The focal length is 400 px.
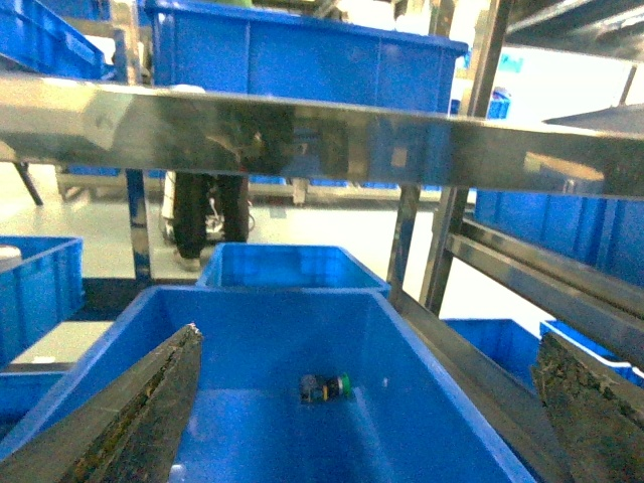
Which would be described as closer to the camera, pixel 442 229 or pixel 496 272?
pixel 496 272

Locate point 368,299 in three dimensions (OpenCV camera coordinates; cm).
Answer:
(6.1, 7.6, 63.5)

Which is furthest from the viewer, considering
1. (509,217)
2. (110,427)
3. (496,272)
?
(509,217)

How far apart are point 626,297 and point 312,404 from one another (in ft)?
1.617

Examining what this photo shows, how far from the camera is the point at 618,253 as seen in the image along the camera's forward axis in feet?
2.214

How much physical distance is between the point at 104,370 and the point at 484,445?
0.358 meters

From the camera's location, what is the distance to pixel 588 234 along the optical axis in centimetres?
73.3

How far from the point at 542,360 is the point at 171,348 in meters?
0.087

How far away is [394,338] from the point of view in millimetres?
519

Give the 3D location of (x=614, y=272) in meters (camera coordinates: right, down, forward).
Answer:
(0.481, 0.036, 0.679)

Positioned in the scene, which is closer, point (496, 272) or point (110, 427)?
point (110, 427)

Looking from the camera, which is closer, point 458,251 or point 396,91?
point 396,91

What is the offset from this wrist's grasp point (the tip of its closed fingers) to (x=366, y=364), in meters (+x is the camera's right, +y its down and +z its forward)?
(0.048, 0.153, 0.522)

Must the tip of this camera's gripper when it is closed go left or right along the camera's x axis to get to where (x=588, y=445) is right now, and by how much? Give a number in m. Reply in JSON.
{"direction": "right", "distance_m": 0.044}

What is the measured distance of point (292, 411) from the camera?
601 mm

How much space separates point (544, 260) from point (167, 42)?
2.379 ft

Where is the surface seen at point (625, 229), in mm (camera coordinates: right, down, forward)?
(488, -35, 663)

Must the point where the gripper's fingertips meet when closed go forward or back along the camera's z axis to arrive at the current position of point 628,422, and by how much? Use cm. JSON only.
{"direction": "back", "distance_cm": 2.9}

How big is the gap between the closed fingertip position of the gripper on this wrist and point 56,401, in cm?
33.5

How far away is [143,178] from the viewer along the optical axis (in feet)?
2.914

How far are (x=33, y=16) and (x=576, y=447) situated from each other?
860 mm

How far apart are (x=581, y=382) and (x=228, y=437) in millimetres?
543

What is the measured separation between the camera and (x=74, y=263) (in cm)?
93.7

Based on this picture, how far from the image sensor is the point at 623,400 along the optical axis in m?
0.075

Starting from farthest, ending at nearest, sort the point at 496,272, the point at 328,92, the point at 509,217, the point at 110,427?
1. the point at 509,217
2. the point at 496,272
3. the point at 328,92
4. the point at 110,427

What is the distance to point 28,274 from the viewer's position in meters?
0.730

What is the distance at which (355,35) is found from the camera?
619 mm
